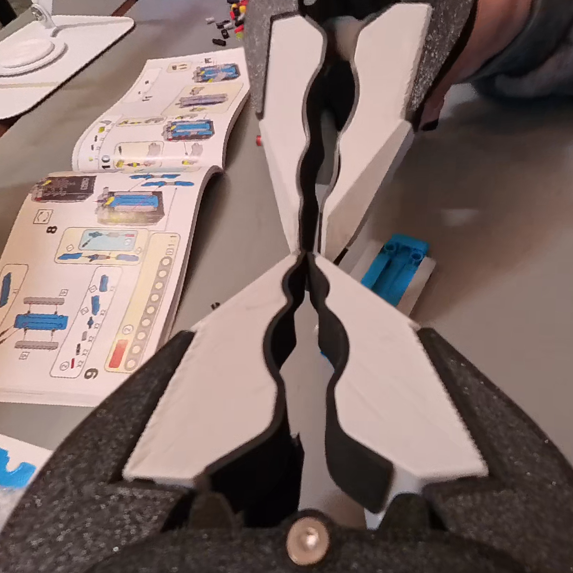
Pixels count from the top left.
**Question:** the spot at pixel (225, 343) or the spot at pixel (564, 279) nearer to camera
**Answer:** The spot at pixel (225, 343)

**Question:** The spot at pixel (37, 456) is how far from the camera?
**Answer:** 193mm

**Question:** Next: depth of the spot at pixel (234, 214) minus depth of the spot at pixel (477, 243).
**Answer:** 51mm

**Question:** Is the distance from the camera to the spot at pixel (504, 480) greater than the distance to the spot at pixel (284, 322)? Answer yes or no.
**Answer:** No

**Question:** How far is the spot at pixel (564, 279) located from the spot at pixel (477, 243)?
**Answer:** 48mm

